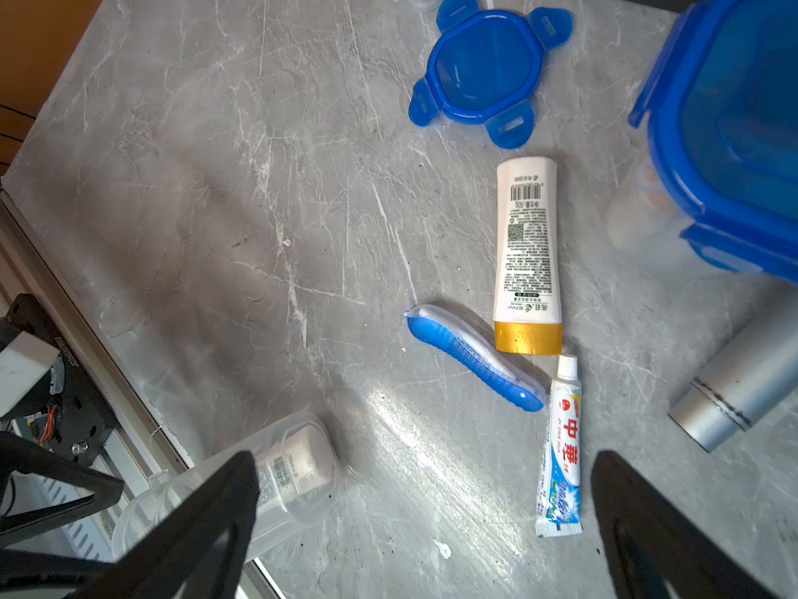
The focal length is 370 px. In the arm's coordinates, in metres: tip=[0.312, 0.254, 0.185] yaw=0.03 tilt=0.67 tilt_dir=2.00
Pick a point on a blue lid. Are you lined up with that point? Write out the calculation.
Blue lid: at (477, 84)
Spot straight below the gripper: (497, 379)
Offset right in the picture ≈ -0.011 m
Offset up in the picture ≈ 0.197 m
Picture right, in the arm's axes = (cos(yaw), sin(yaw)) = (cos(0.03), sin(0.03)) = (1.000, 0.030)
Picture up, in the arm's axes = (-sin(yaw), cos(yaw)) = (-0.030, 1.000)
Move = offset right × picture right + offset up × picture up = -0.011 × (1.000, 0.030) + 0.197 × (-0.030, 1.000) = (-0.017, 0.197) m
Goal = tip + move = (0.312, 0.254) + (-0.017, 0.197) = (0.295, 0.451) m
Distance to move = √((-0.017)² + 0.197²) = 0.198 m
Lined up (within 0.02 m)? 0.198 ≥ 0.02, so no
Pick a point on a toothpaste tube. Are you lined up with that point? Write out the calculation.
Toothpaste tube: at (558, 480)
Spot straight below the gripper: (497, 379)
Offset right in the picture ≈ 0.036 m
Offset up in the picture ≈ -0.054 m
Picture right, in the arm's axes = (cos(yaw), sin(yaw)) = (cos(0.03), sin(0.03)) = (1.000, 0.030)
Picture up, in the arm's axes = (-sin(yaw), cos(yaw)) = (-0.030, 1.000)
Move = offset right × picture right + offset up × picture up = 0.036 × (1.000, 0.030) + (-0.054) × (-0.030, 1.000) = (0.038, -0.053) m
Goal = tip + move = (0.312, 0.254) + (0.038, -0.053) = (0.350, 0.201) m
Distance to move = √(0.038² + (-0.053)²) = 0.065 m
Lined up (within 0.02 m)? 0.065 ≥ 0.02, so no
